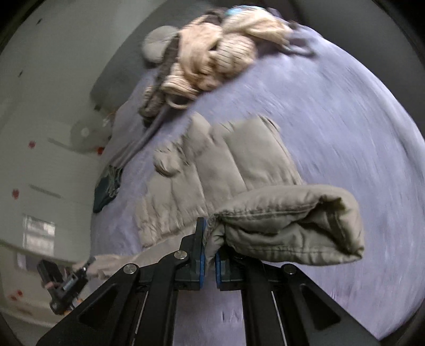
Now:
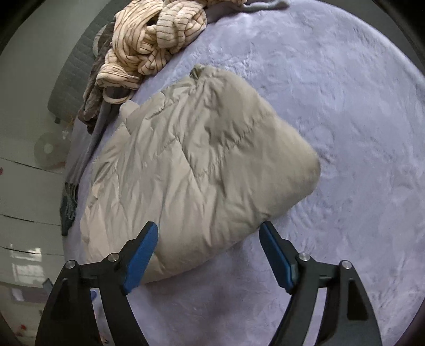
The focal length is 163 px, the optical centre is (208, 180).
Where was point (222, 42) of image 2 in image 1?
[267, 80]
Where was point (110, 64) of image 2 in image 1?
[177, 76]
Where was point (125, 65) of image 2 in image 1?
[188, 79]
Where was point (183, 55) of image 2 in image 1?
[237, 82]
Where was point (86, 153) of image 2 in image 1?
[139, 143]
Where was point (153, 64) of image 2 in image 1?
[212, 83]
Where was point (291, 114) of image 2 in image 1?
[302, 142]
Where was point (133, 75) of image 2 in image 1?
[194, 89]
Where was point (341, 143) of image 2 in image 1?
[326, 160]
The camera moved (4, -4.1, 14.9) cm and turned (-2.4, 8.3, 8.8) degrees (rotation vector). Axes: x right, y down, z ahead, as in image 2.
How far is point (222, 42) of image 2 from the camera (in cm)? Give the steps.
Same point in image 1: (267, 80)
Lens distortion: too large to triangulate
Estimated depth ~ 24.6 cm
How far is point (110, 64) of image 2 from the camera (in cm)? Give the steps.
Same point in image 1: (177, 76)
Lens distortion: too large to triangulate
Estimated depth ~ 31.2 cm
